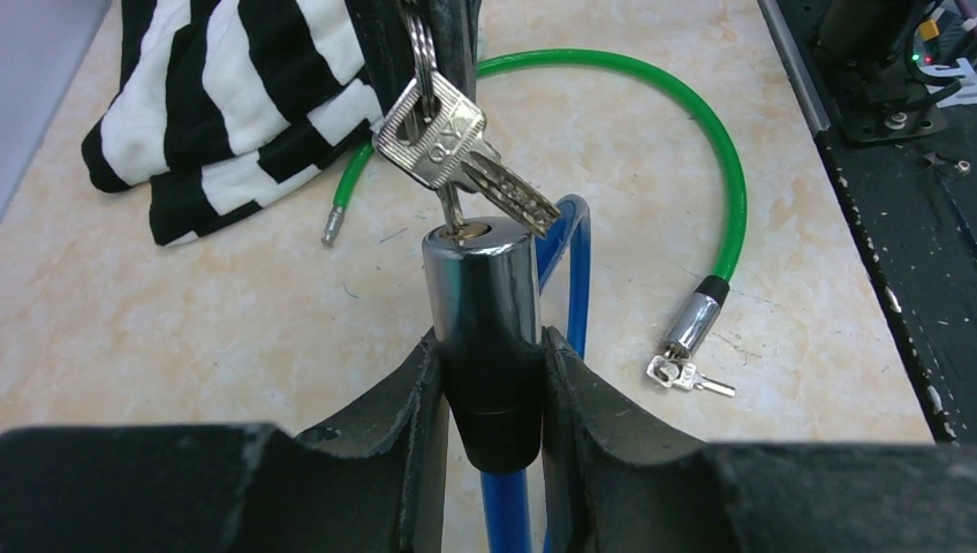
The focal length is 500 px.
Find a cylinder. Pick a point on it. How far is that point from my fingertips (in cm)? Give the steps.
Where the fingertips would meet: pixel (496, 341), depth: about 14.9 cm
Cylinder: pixel (479, 262), depth: about 10.0 cm
Forward = object depth - fingertip depth = 10.0 - 14.9 = -4.9 cm
Right of the fingertips: about -0.3 cm
Down from the fingertips: about -2.2 cm
Straight-line distance = sqrt(forward^2 + right^2 + down^2) = sqrt((-4.9)^2 + (-0.3)^2 + (-2.2)^2) = 5.4 cm
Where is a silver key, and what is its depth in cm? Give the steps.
Pixel: (669, 371)
Opposite edges: (647, 368), (733, 387)
Apparent size = sqrt((733 - 647)^2 + (387 - 368)^2) = 88 px
Actual size: about 5.4 cm
Distance = focal length * actual size / apparent size = 500 * 5.4 / 88 = 30.7 cm
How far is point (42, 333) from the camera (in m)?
0.39
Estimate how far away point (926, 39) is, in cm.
41.2
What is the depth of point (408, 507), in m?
0.07
